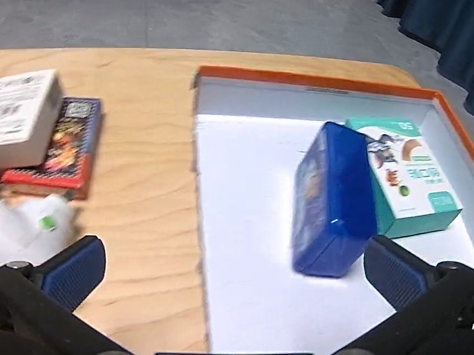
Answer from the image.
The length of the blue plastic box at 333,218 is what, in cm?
10.2

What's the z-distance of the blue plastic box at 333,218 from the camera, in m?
0.226

